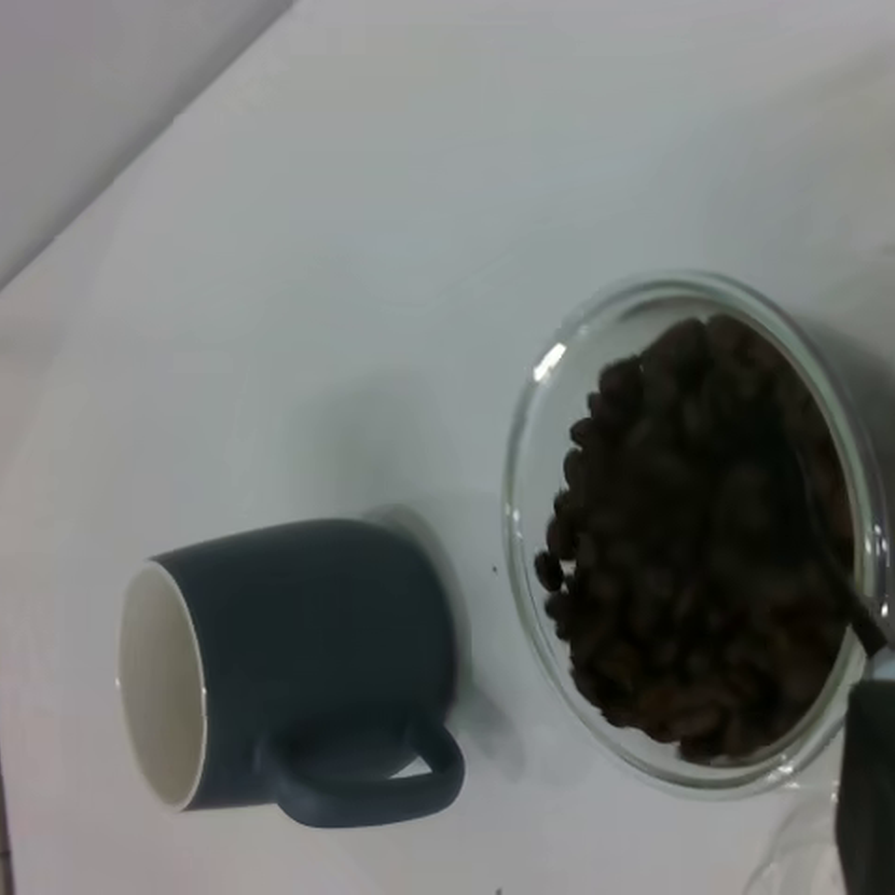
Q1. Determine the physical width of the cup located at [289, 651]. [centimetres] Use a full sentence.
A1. To fit around the cup located at [289, 651], the fingers should spread 11.2 cm.

